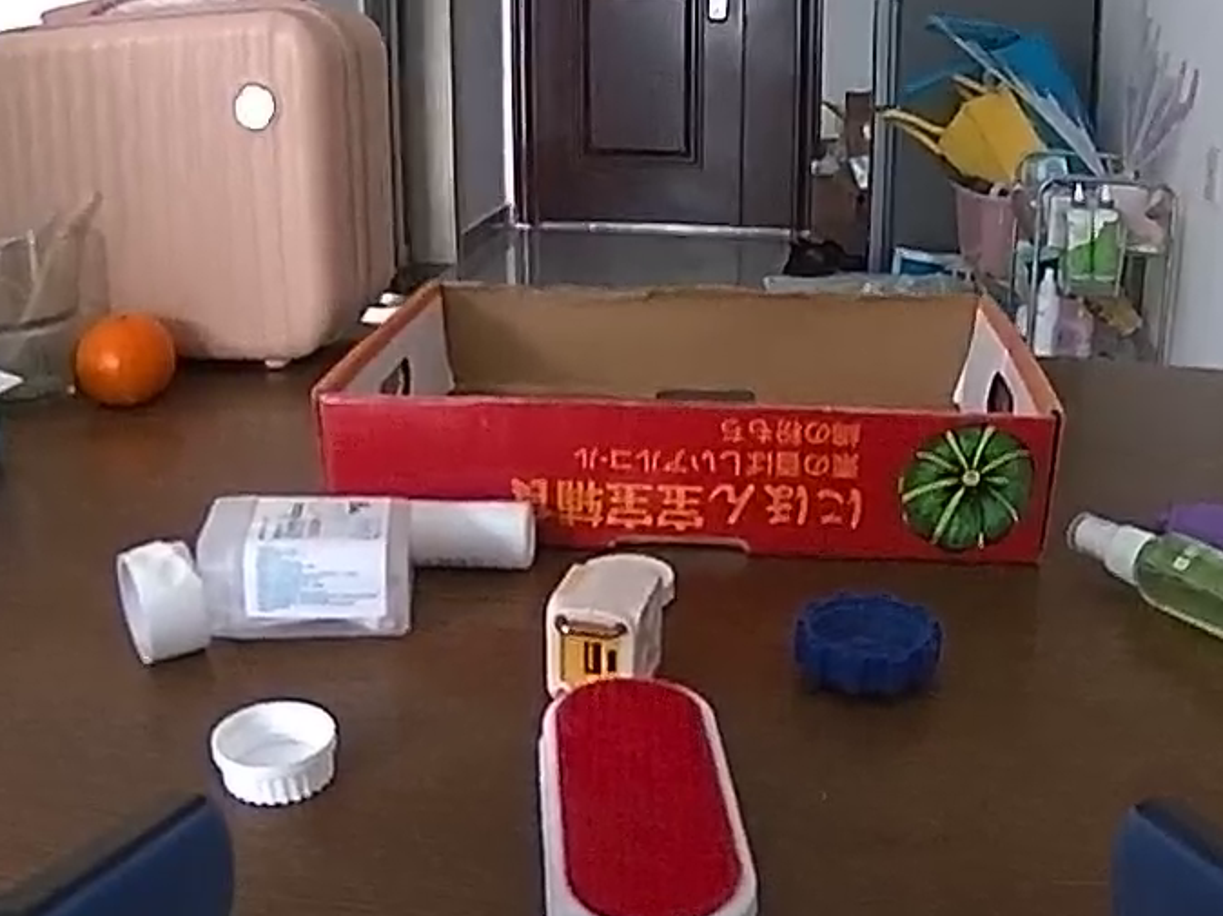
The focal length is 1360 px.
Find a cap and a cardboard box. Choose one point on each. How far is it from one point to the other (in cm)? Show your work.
Cap: at (273, 755), depth ≈ 42.4 cm
Cardboard box: at (675, 412), depth ≈ 57.6 cm
Difference in the image plane ≈ 17.8 cm
Depth difference = 57.6 - 42.4 = 15.2 cm
Total distance = sqrt(difference in the image plane^2 + depth difference^2) = sqrt(17.8^2 + 15.2^2) = 23.4 cm
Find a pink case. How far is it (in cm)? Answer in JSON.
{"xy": [222, 116], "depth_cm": 79.9}
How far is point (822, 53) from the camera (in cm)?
489.4
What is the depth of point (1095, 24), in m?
3.12
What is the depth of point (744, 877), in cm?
35.1
